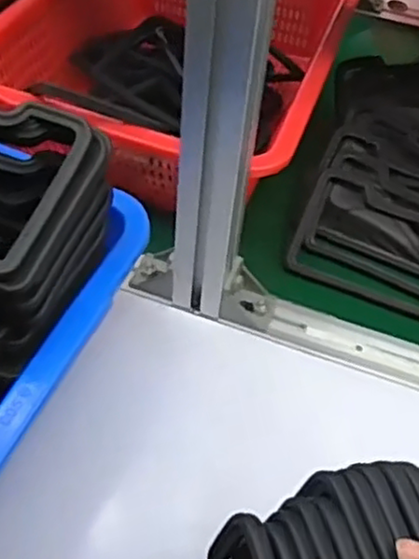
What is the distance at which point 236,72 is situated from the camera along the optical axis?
36.6 centimetres

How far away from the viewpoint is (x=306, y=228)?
1.953 ft

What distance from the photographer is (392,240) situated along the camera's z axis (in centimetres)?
59.2

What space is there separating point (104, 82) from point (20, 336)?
0.347m

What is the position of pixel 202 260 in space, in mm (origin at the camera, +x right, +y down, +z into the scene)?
(-5, -16, 504)

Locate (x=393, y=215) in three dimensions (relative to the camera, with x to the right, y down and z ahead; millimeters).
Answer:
(164, -59, 594)

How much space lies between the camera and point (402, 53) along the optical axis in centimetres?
99.6

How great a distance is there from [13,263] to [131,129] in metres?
0.200

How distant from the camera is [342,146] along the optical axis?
1.990 feet

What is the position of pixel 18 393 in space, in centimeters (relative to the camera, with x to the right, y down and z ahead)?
(-10.0, 5.7, 37.0)

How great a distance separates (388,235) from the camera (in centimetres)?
59.1

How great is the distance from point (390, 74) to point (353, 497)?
0.455 metres

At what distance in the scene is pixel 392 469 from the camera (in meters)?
0.333

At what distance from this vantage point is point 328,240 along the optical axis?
59.6cm

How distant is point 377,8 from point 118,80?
40.7cm

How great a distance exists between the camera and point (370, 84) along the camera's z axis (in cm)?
64.0
